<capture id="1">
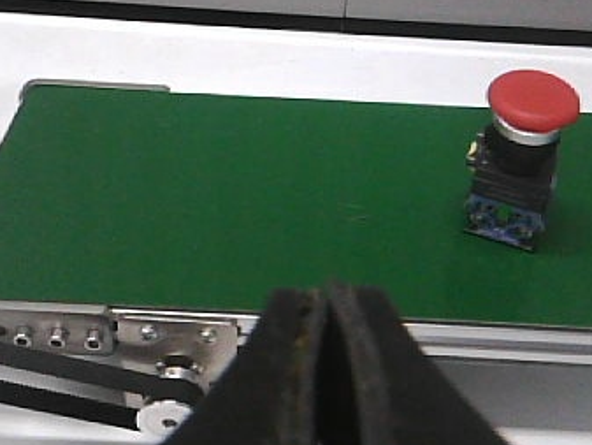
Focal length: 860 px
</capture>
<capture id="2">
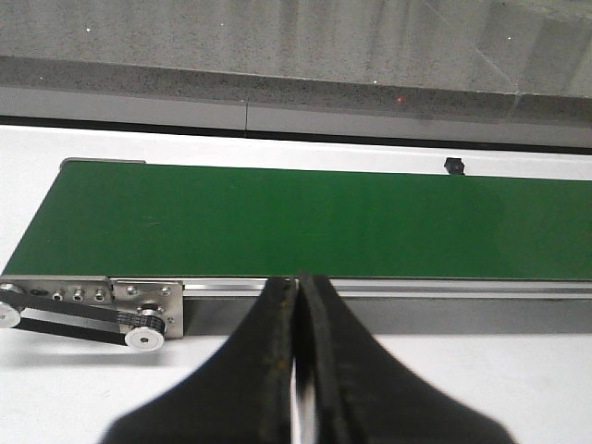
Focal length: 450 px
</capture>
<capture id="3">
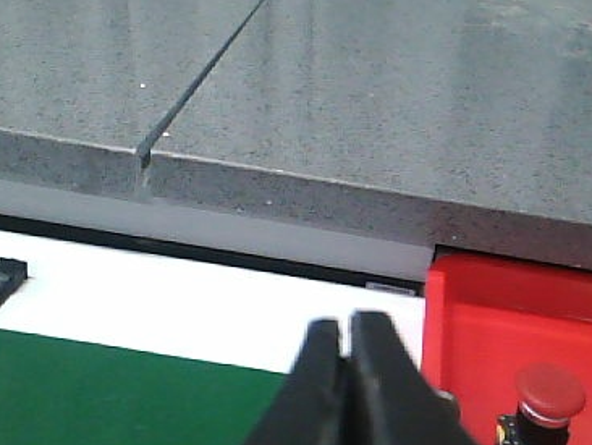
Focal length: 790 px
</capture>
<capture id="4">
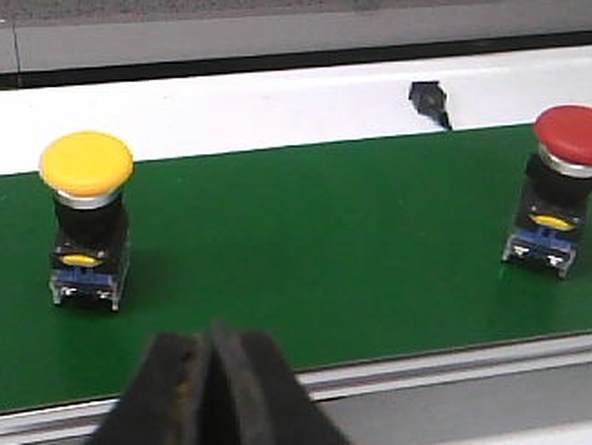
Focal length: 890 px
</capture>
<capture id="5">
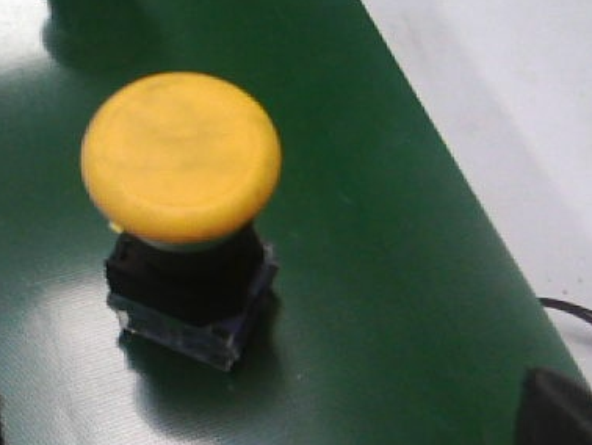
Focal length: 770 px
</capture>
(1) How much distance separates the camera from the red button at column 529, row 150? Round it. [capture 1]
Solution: Around 36 cm.
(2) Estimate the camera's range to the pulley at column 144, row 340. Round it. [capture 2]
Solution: Close to 34 cm.
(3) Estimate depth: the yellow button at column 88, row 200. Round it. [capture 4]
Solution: Close to 35 cm.
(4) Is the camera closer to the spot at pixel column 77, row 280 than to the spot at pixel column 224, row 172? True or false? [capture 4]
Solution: True.
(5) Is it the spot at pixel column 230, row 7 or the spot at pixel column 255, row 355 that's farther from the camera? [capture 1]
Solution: It's the spot at pixel column 230, row 7.
